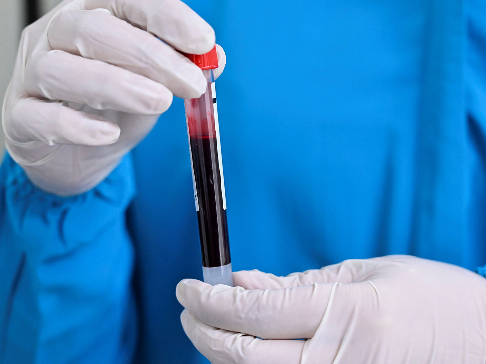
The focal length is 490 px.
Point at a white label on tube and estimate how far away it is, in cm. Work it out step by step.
Pixel: (218, 144)
Opposite edges: (212, 82), (224, 208)
Size in pixels = √((224 − 212)² + (208 − 82)²) = 127 px
Real size ≈ 5.5 cm
Distance = focal length × real size ÷ size in pixels = 490 × 5.5 ÷ 127 = 21.2 cm
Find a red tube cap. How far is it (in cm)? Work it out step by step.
Pixel: (204, 59)
Opposite edges: (181, 52), (218, 61)
Size in pixels = √((218 − 181)² + (61 − 52)²) = 38 px
Real size ≈ 1.6 cm
Distance = focal length × real size ÷ size in pixels = 490 × 1.6 ÷ 38 = 20.6 cm
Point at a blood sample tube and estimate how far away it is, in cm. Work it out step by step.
Pixel: (209, 175)
Opposite edges: (199, 56), (217, 283)
Size in pixels = √((217 − 199)² + (283 − 56)²) = 228 px
Real size ≈ 9.9 cm
Distance = focal length × real size ÷ size in pixels = 490 × 9.9 ÷ 228 = 21.3 cm
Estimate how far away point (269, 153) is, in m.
0.26
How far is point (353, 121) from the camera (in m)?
0.25
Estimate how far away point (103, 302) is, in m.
0.26
